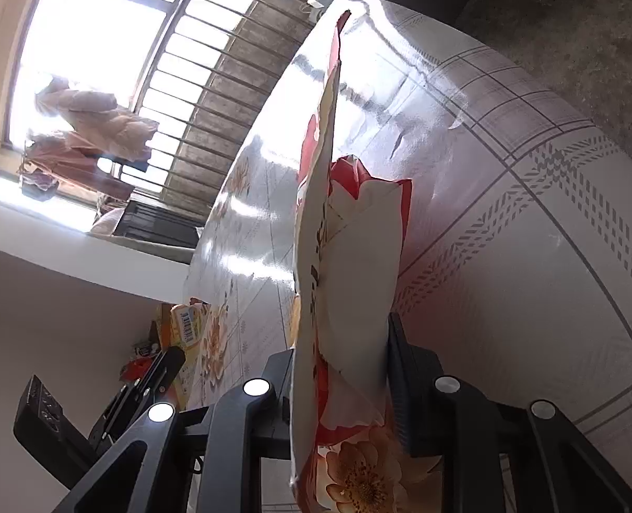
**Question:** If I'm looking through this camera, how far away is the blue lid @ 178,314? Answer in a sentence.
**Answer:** The camera can't see the blue lid from here.

**Question:** i need the depth for the point at 399,177
Tell me briefly.
**Answer:** Close to 194 mm.

**Question:** Find the table and give the pixel.
**Answer:** 561,243

**Question:** The point at 108,217 is how far from the camera? Tell me briefly.
**Answer:** Around 2086 mm.

